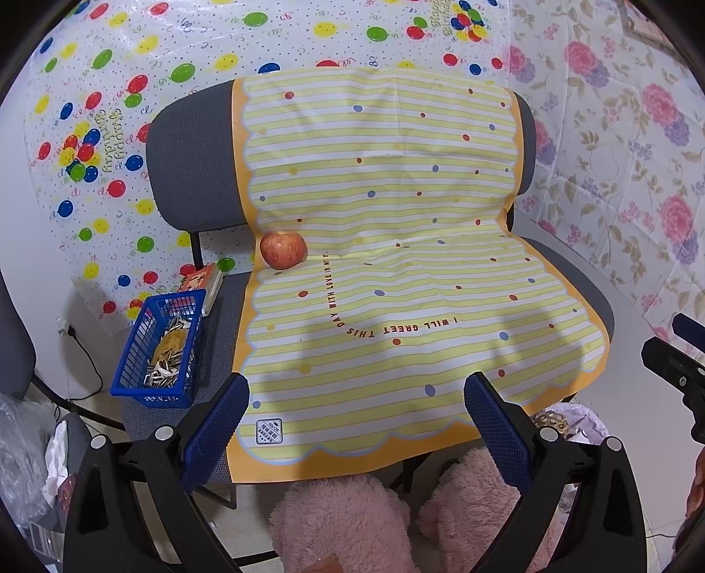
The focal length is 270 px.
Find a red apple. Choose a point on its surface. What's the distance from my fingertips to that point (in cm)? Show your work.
Where the fingertips would meet: at (354, 371), depth: about 13.1 cm
Red apple: at (283, 249), depth: about 44.7 cm
Forward = object depth - fingertip depth = 44.7 - 13.1 = 31.6 cm
Right of the fingertips: about -12.1 cm
Down from the fingertips: about -12.2 cm
Straight-line distance = sqrt(forward^2 + right^2 + down^2) = sqrt(31.6^2 + (-12.1)^2 + (-12.2)^2) = 36.0 cm
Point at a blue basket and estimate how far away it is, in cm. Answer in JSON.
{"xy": [161, 351], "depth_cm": 29.7}
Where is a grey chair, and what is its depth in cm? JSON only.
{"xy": [190, 176], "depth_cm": 37.7}
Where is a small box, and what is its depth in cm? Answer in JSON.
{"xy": [201, 280], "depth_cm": 41.0}
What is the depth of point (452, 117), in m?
0.41
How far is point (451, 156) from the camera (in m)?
0.45
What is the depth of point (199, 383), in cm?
29.2
